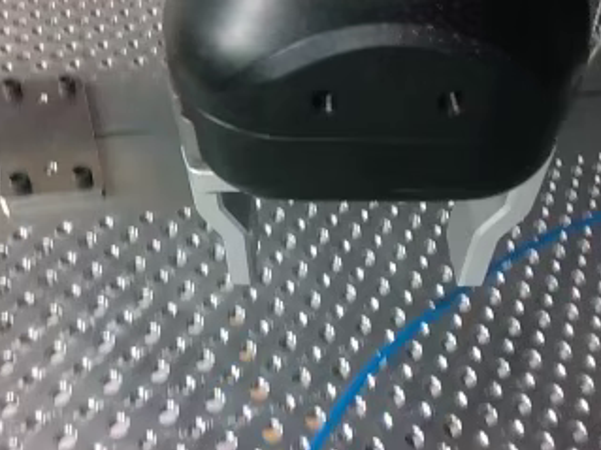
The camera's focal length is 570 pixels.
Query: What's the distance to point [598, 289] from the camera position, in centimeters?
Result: 32.8 cm
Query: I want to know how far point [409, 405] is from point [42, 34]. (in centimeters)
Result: 33.7 cm
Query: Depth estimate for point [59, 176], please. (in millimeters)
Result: 310 mm
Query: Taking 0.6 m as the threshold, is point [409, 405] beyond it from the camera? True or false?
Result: False
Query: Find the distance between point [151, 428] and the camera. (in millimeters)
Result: 236 mm
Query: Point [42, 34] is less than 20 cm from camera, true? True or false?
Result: False
